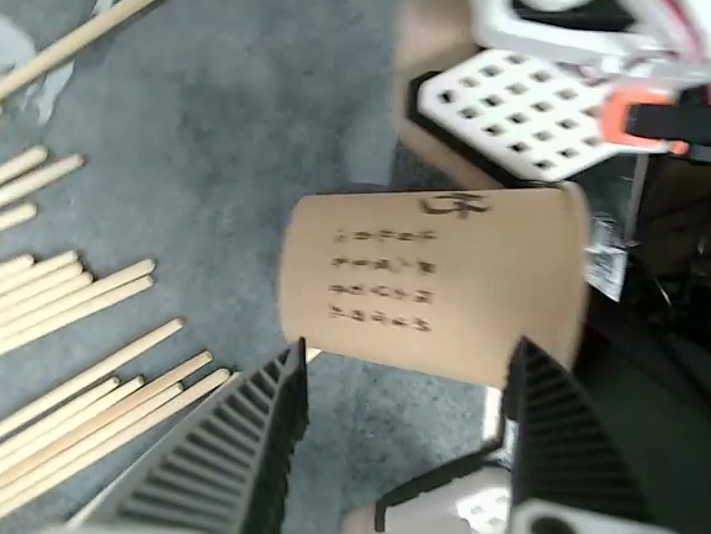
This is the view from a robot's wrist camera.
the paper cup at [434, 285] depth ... 16 centimetres
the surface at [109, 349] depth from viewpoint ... 24 centimetres
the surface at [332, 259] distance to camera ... 17 centimetres
